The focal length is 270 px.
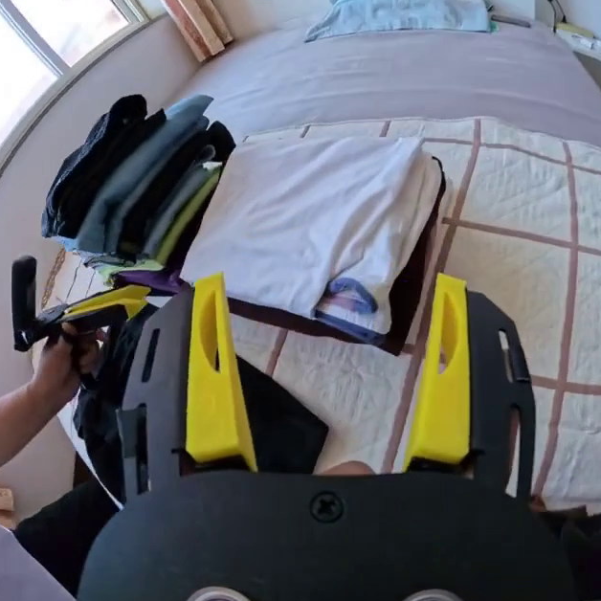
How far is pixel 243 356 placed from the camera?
363 mm

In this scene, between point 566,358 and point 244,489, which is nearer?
point 244,489

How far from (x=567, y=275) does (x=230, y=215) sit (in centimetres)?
42.4

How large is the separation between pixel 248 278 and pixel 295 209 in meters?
0.080

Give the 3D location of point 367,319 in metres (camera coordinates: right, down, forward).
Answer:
(0.049, 0.014, 0.195)

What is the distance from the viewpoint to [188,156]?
0.359 metres

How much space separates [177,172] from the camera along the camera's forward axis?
0.352 metres

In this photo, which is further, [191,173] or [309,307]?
[191,173]

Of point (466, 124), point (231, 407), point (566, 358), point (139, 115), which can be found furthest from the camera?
point (466, 124)

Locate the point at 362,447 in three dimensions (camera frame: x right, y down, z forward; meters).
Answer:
(0.064, 0.161, 0.262)

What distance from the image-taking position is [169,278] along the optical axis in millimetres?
380

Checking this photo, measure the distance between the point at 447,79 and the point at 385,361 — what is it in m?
0.677

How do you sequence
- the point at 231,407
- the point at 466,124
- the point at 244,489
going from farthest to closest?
1. the point at 466,124
2. the point at 231,407
3. the point at 244,489

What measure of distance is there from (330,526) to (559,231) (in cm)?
42.4

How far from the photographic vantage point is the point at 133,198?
12.32 inches

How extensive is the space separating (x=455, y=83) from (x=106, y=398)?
99.7 cm

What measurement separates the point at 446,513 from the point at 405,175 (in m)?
0.234

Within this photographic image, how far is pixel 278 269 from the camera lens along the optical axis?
23.9 cm

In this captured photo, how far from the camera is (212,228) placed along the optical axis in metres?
0.309

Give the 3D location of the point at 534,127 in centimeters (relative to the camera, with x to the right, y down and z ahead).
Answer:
(42.4, -33.3, 31.4)

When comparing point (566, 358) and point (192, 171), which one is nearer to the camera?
point (566, 358)

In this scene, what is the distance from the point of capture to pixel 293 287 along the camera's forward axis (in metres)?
0.225

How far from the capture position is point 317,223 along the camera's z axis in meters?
0.231
